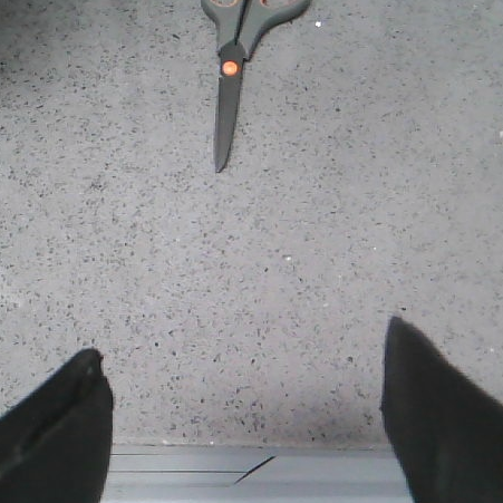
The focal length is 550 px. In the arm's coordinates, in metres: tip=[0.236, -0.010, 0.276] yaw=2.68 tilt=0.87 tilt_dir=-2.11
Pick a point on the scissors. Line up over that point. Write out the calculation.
Scissors: at (238, 59)
Going straight down, the gripper lands at: (226, 474)
Gap right in the picture ≈ 0.009 m
Gap up in the picture ≈ 0.258 m
Picture right, in the arm's axes = (cos(yaw), sin(yaw)) = (cos(2.68), sin(2.68)) = (-0.895, 0.445)
Picture up, in the arm's axes = (-sin(yaw), cos(yaw)) = (-0.445, -0.895)
Move = gap right * picture right + gap up * picture up = 0.009 * (-0.895, 0.445) + 0.258 * (-0.445, -0.895) = (-0.123, -0.227) m
Target = tip + move = (0.236, -0.010) + (-0.123, -0.227) = (0.113, -0.237) m
Length of the move = sqrt((-0.123)^2 + (-0.227)^2) = 0.258 m
Lined up before the move (within 0.02 m)? 0.258 >= 0.02, so no
